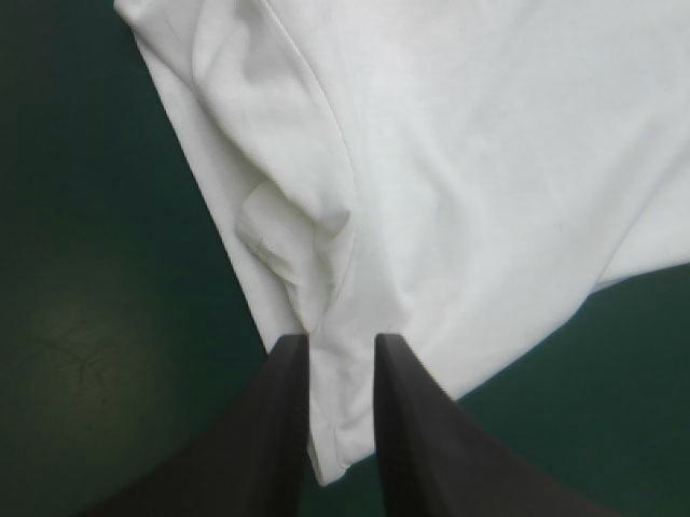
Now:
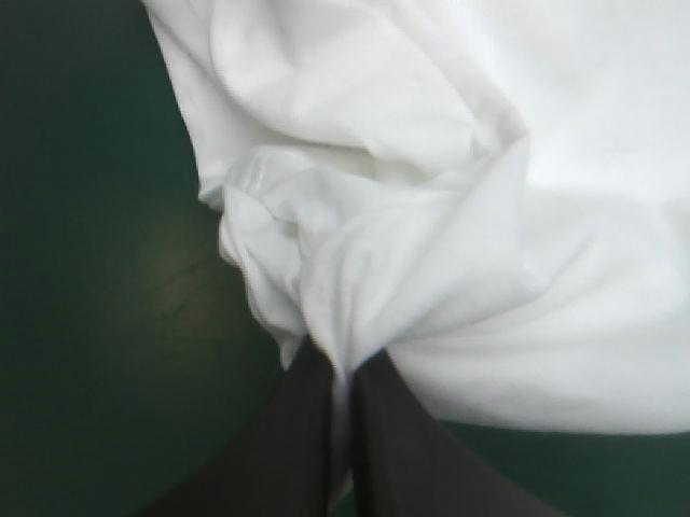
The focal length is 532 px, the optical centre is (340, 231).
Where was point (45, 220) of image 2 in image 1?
[38, 208]
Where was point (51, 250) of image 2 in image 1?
[45, 235]
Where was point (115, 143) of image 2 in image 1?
[102, 133]
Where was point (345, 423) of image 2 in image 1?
on the gripper
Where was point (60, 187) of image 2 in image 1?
[51, 177]
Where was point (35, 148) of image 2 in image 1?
[24, 144]
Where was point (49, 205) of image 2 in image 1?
[40, 194]
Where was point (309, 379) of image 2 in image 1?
on the gripper
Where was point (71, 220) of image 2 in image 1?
[63, 205]
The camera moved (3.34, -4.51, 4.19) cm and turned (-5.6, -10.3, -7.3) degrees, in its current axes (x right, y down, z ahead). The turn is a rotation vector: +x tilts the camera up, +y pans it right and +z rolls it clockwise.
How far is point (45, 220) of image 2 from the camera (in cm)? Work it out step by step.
Same point in image 1: (38, 208)
Lens distortion: small
Corrected for the turn = (38, 208) rotated by (5.6, 10.3, 7.3) degrees = (159, 129)
Parallax in x = 159 - 45 = 114 px
Pixels from centre = 159 - 340 = -181 px
Depth = (focal length · move right - pixels from centre · move ahead) / parallax = (532 · 3.34 - (-181) · 4.19) / 114 = (1776.88 - (-758.39)) / 114 = 2535.27 / 114 = 22.2 cm
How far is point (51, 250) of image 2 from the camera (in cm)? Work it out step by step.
Same point in image 1: (45, 235)
Lens distortion: small
Corrected for the turn = (45, 235) rotated by (5.6, 10.3, 7.3) degrees = (163, 155)
Parallax in x = 163 - 51 = 112 px
Pixels from centre = 163 - 340 = -177 px
Depth = (focal length · move right - pixels from centre · move ahead) / parallax = (532 · 3.34 - (-177) · 4.19) / 112 = (1776.88 - (-741.63)) / 112 = 2518.51 / 112 = 22.5 cm
